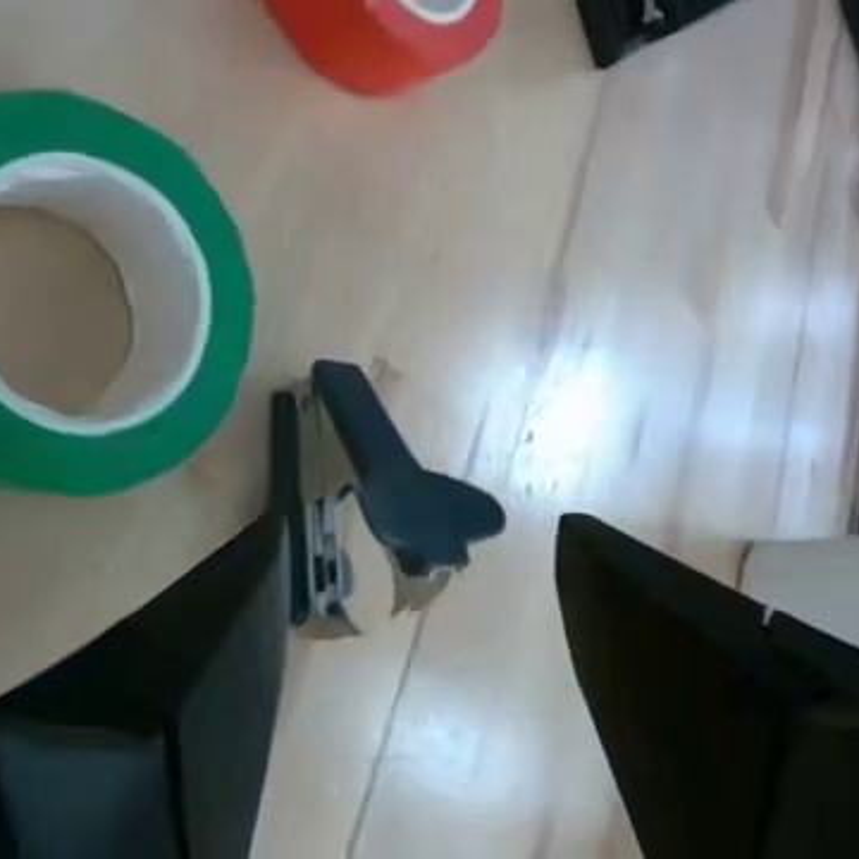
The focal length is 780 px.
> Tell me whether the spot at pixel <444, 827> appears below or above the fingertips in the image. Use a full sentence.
The spot at pixel <444, 827> appears below the fingertips in the image.
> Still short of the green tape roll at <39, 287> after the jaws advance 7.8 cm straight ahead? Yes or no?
No.
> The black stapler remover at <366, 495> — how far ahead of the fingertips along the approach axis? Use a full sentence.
Counting only the direction the gripper points, the black stapler remover at <366, 495> is ahead of the jaw tips by 3.2 cm.
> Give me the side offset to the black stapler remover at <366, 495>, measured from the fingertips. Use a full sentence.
In the left-right direction, the black stapler remover at <366, 495> is displaced from the claw by 1.1 cm left.
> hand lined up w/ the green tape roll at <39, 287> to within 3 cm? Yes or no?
No.
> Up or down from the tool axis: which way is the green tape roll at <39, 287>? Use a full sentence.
For pointing at the green tape roll at <39, 287>, the required vertical shift in the gripper's own frame is up.
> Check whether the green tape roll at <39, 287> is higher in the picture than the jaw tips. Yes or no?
Yes.
